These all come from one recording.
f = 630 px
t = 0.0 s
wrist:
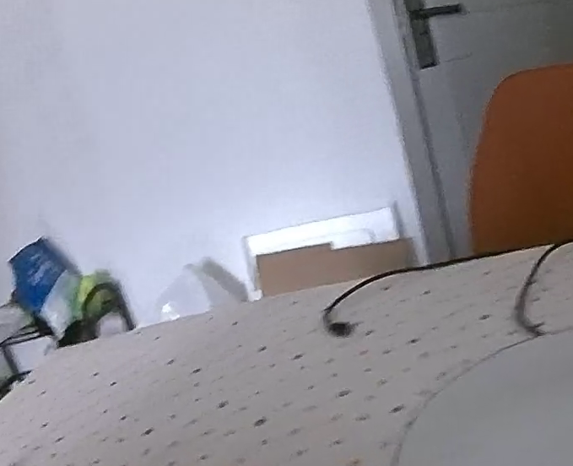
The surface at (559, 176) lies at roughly 68 centimetres from the camera.
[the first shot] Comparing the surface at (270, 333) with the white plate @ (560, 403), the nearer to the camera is the white plate @ (560, 403).
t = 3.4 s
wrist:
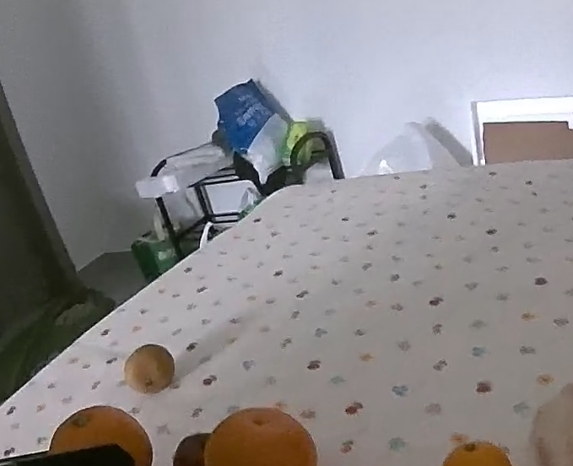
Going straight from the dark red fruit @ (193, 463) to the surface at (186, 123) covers 217 centimetres.
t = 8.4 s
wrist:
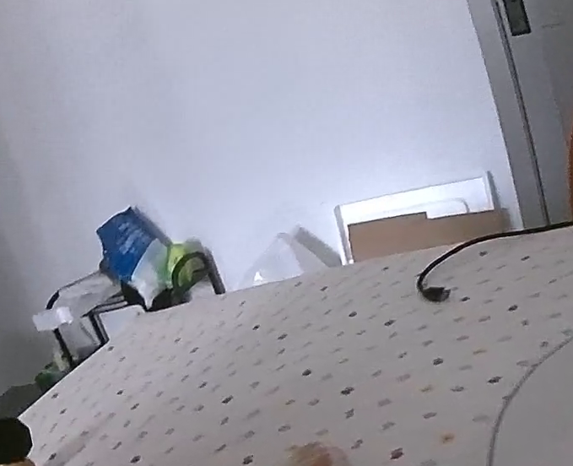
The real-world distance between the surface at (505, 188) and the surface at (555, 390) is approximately 155 centimetres.
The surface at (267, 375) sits 43 centimetres from the camera.
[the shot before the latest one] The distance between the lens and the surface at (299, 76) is 198 centimetres.
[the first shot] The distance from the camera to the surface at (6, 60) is 196 centimetres.
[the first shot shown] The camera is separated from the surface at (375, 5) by 164 centimetres.
